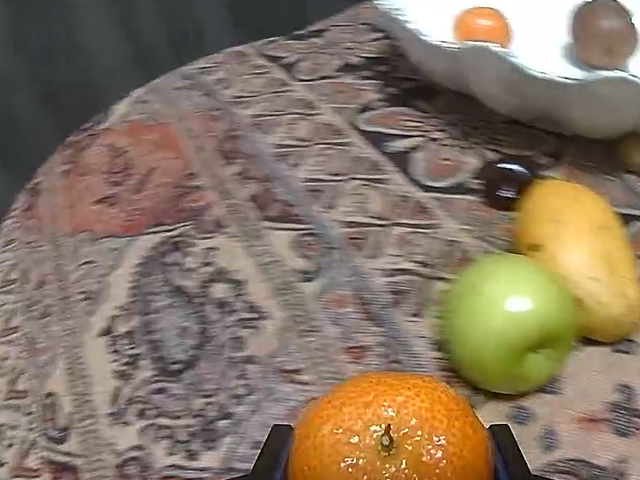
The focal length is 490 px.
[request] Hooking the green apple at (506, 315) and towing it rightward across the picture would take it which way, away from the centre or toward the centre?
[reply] away from the centre
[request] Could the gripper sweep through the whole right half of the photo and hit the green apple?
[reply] yes
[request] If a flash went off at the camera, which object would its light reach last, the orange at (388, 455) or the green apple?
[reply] the green apple
